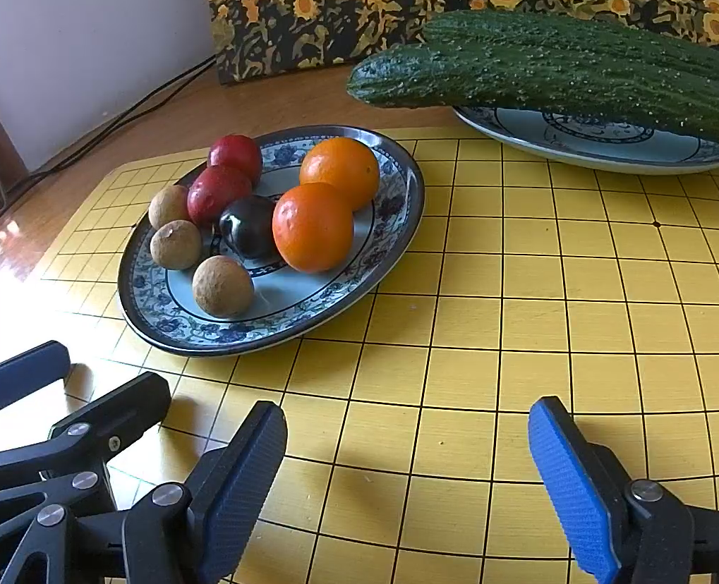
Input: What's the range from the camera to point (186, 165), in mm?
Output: 277 mm, roughly.
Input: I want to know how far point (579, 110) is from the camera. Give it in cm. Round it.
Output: Roughly 16 cm from the viewpoint.
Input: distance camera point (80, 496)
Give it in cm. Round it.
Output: 8 cm or so.
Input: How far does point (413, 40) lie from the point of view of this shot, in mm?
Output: Estimated at 322 mm.
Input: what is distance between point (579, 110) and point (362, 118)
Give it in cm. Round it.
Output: About 15 cm.
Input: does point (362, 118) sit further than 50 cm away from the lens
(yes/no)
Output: No
